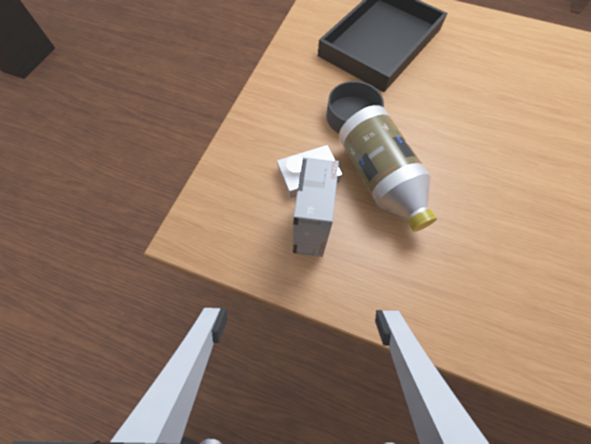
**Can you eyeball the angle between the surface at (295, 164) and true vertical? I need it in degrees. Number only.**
90

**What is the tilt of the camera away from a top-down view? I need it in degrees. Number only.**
24

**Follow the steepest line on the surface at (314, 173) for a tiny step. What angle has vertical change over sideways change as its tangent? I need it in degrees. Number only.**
0

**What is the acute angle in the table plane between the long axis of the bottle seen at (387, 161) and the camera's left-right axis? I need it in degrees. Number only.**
67

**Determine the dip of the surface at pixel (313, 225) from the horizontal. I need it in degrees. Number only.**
90

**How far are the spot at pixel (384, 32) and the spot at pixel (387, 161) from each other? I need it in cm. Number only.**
31.8

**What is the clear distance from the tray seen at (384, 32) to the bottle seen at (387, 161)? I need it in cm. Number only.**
8.6

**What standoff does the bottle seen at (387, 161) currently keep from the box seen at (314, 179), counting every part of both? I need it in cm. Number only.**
4.9

